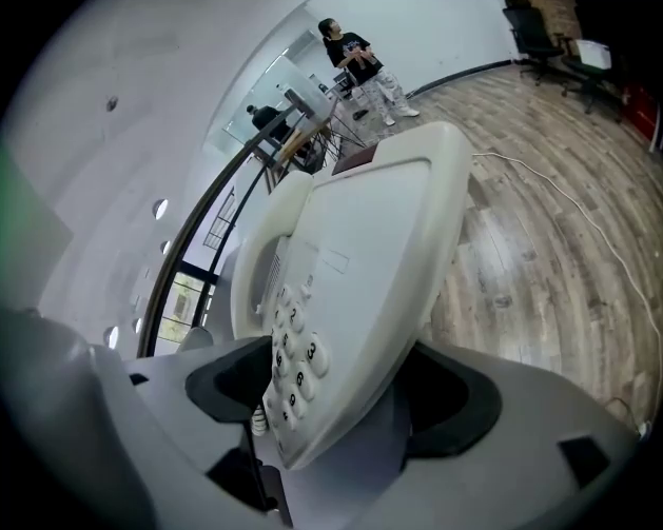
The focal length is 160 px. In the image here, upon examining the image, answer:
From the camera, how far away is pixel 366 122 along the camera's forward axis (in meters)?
1.666

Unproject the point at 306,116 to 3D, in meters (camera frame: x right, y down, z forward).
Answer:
(-0.331, -1.875, 1.530)

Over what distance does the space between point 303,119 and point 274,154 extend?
980 mm

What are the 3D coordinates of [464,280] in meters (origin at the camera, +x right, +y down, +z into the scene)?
(0.539, 0.069, 0.530)

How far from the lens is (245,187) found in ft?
6.561

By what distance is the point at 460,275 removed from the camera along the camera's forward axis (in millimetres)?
547

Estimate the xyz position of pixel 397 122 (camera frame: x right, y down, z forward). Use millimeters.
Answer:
(677, -1456, 1201)

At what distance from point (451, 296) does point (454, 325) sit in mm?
114

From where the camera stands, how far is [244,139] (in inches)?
109.96

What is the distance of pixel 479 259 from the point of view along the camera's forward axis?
51.0 cm

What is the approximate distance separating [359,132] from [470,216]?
1.862 metres

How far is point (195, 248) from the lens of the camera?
4.462 meters

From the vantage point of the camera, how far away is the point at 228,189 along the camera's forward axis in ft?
9.504

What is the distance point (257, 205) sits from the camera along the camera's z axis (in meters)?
2.170

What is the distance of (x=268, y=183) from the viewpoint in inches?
90.70
